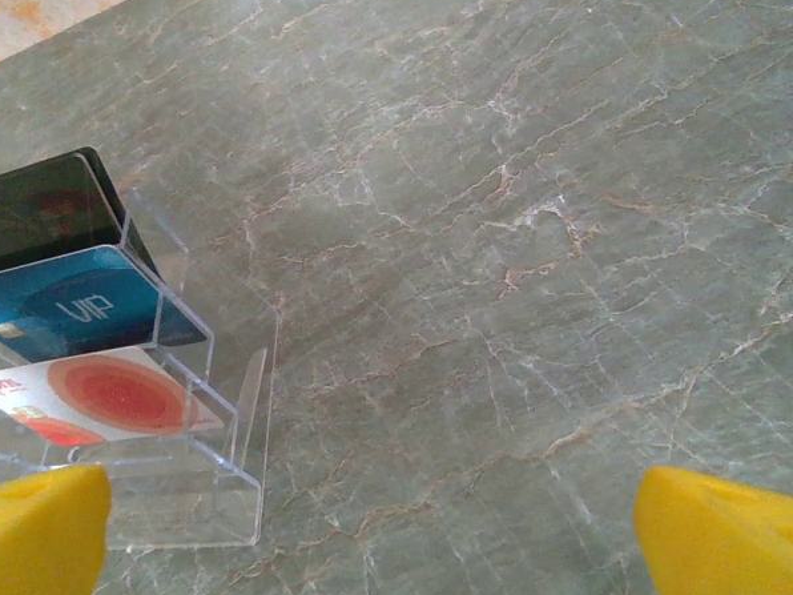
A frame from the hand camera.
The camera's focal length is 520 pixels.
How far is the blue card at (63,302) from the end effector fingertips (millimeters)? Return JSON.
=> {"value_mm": 148}
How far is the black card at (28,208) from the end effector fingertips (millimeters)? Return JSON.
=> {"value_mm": 160}
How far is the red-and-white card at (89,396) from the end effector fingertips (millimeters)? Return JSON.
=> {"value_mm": 148}
